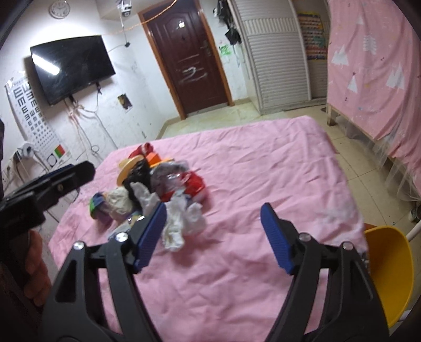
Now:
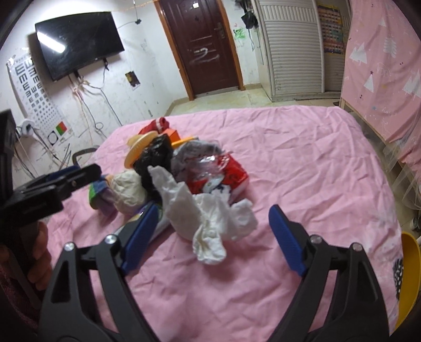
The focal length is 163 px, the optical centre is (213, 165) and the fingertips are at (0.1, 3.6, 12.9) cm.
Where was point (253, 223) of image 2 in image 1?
[202, 220]
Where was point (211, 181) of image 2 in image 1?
[176, 192]
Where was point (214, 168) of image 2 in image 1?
[178, 182]
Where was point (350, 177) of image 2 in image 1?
[300, 180]
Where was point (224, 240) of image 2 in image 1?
[183, 234]
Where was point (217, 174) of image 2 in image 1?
[181, 186]
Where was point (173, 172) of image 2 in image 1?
[152, 187]
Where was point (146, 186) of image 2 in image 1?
[132, 198]
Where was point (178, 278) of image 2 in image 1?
[154, 266]
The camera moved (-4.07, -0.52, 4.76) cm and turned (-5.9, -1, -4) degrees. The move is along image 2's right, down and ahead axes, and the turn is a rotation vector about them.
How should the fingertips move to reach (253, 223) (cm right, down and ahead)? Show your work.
Match in image 1: (202, 220)
Lens distortion: small
With the camera's turn undone = (202, 220) rotated by (5.9, 1, 4) degrees = (202, 201)
Shift in x = 202 - 253 = -51 px
Pixels from centre = 202 - 213 = -11 px
Depth = (focal length * move right - pixels from centre * move ahead) / shift = (163 * (-4.07) - (-11) * 4.76) / (-51) = (-663.41 - (-52.36)) / (-51) = -611.05 / (-51) = 12.0 cm
Right of the camera: about 3.2 cm
Down from the camera: about 4.5 cm
Offset = (right, down, depth) - fingertips = (3.2, 4.5, 12.0) - (0.1, 3.6, 12.9) = (3.1, 0.9, -0.9) cm
Between the fingers? maybe
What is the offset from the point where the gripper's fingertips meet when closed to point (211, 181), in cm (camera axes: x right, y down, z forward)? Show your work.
Match in image 1: (176, 192)
Lens distortion: small
With the camera's turn undone = (176, 192) rotated by (5.9, 1, 4) degrees = (178, 172)
Shift in x = 178 - 211 = -33 px
Pixels from centre = 178 - 213 = -35 px
Depth = (focal length * move right - pixels from centre * move ahead) / shift = (163 * (-4.07) - (-35) * 4.76) / (-33) = (-663.41 - (-166.6)) / (-33) = -496.81 / (-33) = 15.1 cm
Right of the camera = (x - centre x) * depth / focal length = (211 - 213) * 15.1 / 163 = -0.2 cm
Down from the camera = (y - centre y) * depth / focal length = (181 - 165) * 15.1 / 163 = 1.5 cm
Offset = (right, down, depth) - fingertips = (-0.2, 1.5, 15.1) - (0.1, 3.6, 12.9) = (-0.3, -2.1, 2.2) cm
Between the fingers? no
